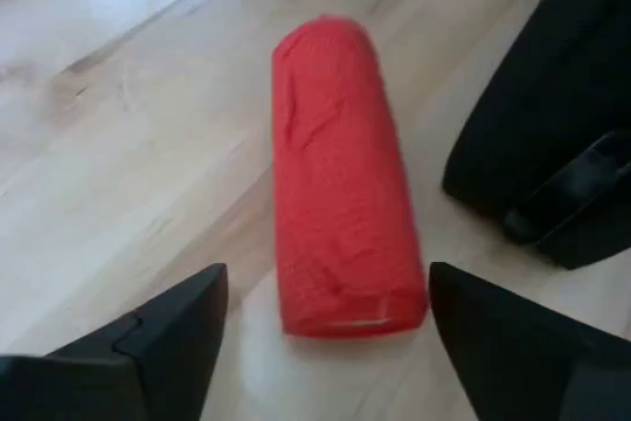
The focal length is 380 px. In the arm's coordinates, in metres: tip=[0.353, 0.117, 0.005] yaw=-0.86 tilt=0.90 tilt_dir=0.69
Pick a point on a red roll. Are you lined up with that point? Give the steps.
Red roll: pixel (339, 186)
Where the gripper would land, going straight down: (334, 280)
Offset right in the picture ≈ 0.001 m
Offset up in the picture ≈ 0.021 m
Picture right, in the arm's axes = (cos(yaw), sin(yaw)) = (cos(-0.86), sin(-0.86)) = (0.652, -0.758)
Picture up, in the arm's axes = (-sin(yaw), cos(yaw)) = (0.758, 0.652)
Move = offset right * picture right + offset up * picture up = 0.001 * (0.652, -0.758) + 0.021 * (0.758, 0.652) = (0.017, 0.013) m
Goal = tip + move = (0.353, 0.117) + (0.017, 0.013) = (0.370, 0.130) m
Length of the move = sqrt(0.017^2 + 0.013^2) = 0.021 m
Lined up (within 0.02 m)? 0.021 >= 0.02, so no
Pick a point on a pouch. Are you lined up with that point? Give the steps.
Pouch: pixel (577, 129)
Where the gripper would land, going straight down: (334, 280)
Offset right in the picture ≈ 0.058 m
Offset up in the picture ≈ 0.024 m
Picture right, in the arm's axes = (cos(yaw), sin(yaw)) = (cos(-0.86), sin(-0.86)) = (0.652, -0.758)
Picture up, in the arm's axes = (-sin(yaw), cos(yaw)) = (0.758, 0.652)
Move = offset right * picture right + offset up * picture up = 0.058 * (0.652, -0.758) + 0.024 * (0.758, 0.652) = (0.056, -0.028) m
Goal = tip + move = (0.353, 0.117) + (0.056, -0.028) = (0.409, 0.089) m
Length of the move = sqrt(0.056^2 + (-0.028)^2) = 0.063 m
Lined up (within 0.02 m)? 0.063 >= 0.02, so no
